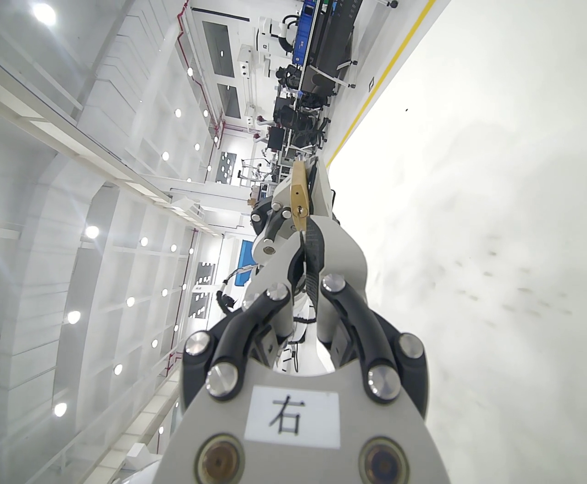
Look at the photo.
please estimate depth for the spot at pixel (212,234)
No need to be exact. 639 centimetres.
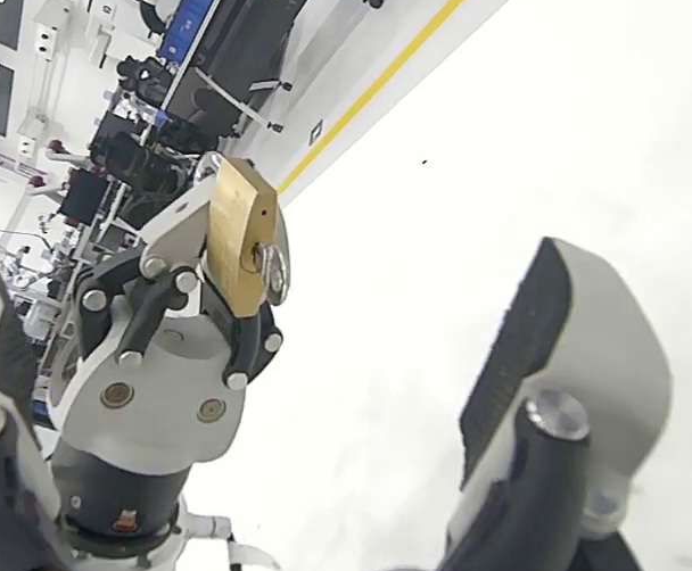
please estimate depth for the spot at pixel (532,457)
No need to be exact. 9 centimetres.
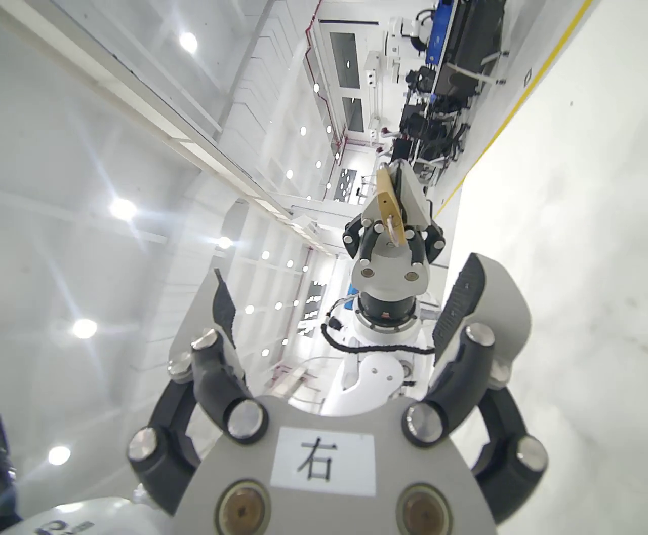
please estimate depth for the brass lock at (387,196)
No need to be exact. 19 centimetres.
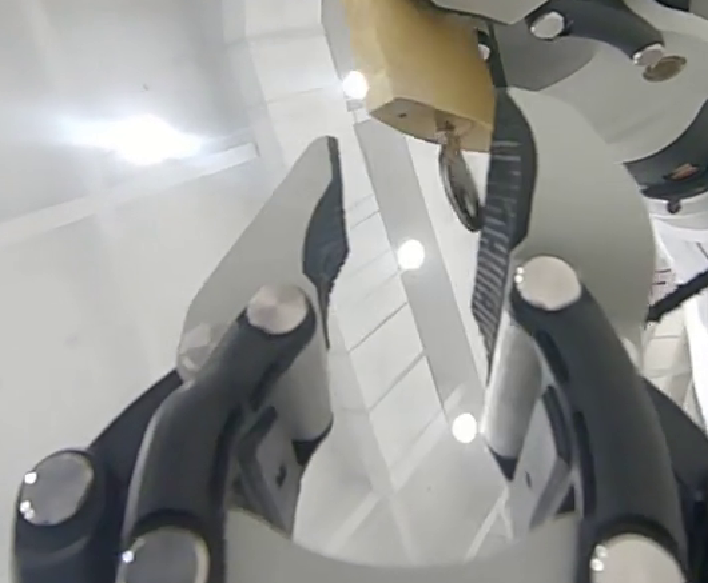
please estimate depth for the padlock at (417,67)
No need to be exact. 15 centimetres.
